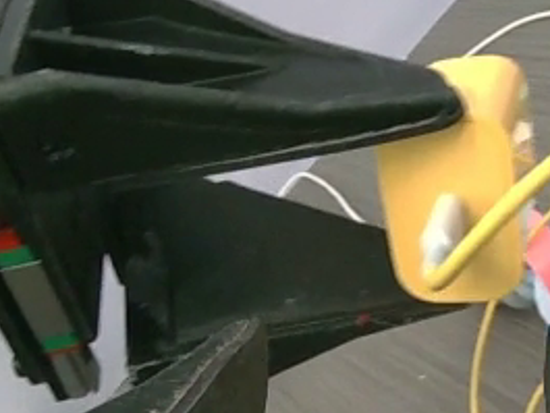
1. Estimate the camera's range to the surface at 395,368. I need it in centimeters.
46.4 centimeters
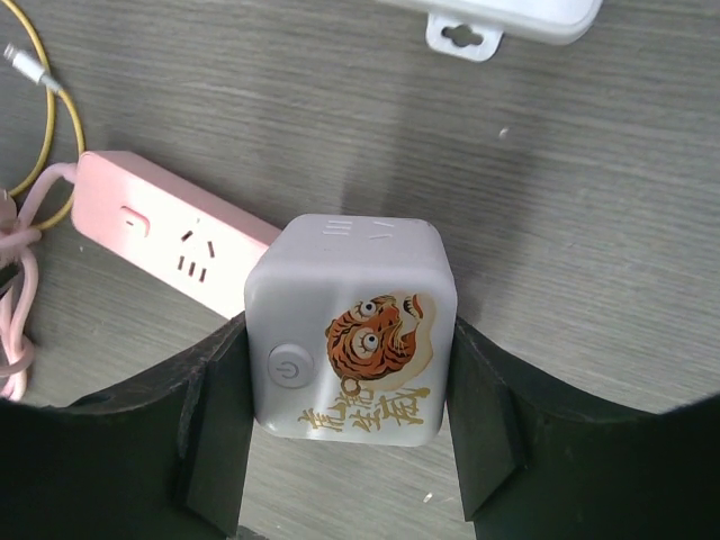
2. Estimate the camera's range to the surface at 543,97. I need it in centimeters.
16.1 centimeters
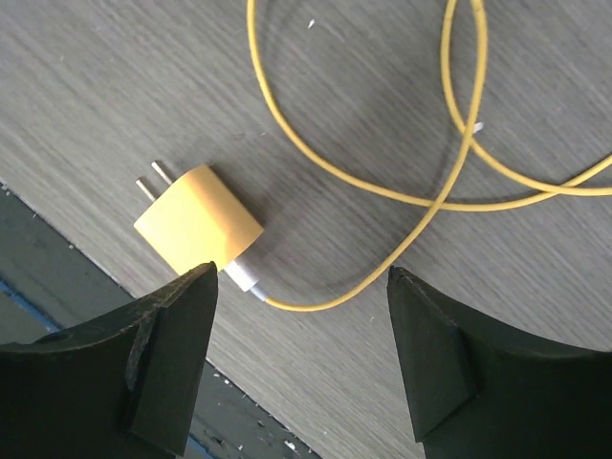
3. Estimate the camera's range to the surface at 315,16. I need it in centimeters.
15.1 centimeters
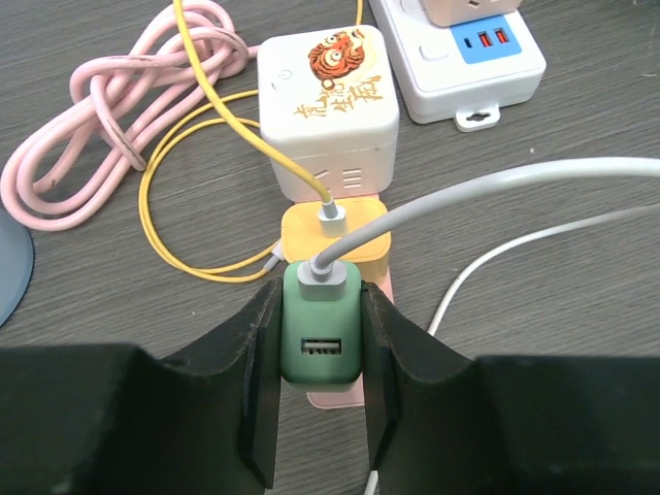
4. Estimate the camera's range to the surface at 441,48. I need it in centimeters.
23.6 centimeters
